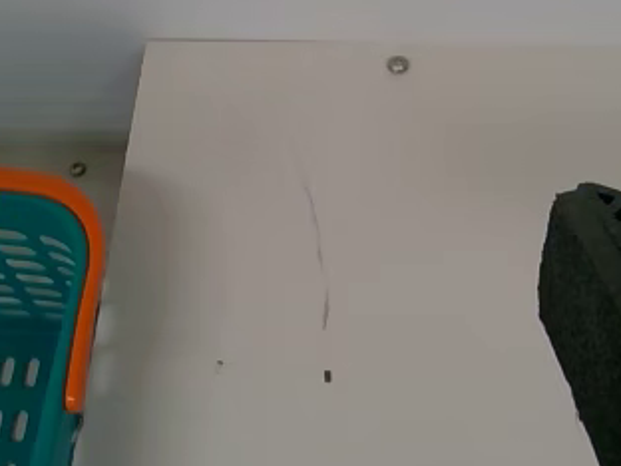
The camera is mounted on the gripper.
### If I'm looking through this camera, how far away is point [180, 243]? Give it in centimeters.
The camera is 46.0 centimeters from point [180, 243].

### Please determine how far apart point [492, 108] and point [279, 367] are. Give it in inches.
Around 8.3 inches, point to point.

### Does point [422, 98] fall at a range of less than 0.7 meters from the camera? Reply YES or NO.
YES

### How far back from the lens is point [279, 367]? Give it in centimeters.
Around 42.9 centimeters.

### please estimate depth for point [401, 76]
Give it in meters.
Roughly 0.505 meters.

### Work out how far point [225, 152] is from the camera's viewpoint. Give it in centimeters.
The camera is 48.4 centimeters from point [225, 152].

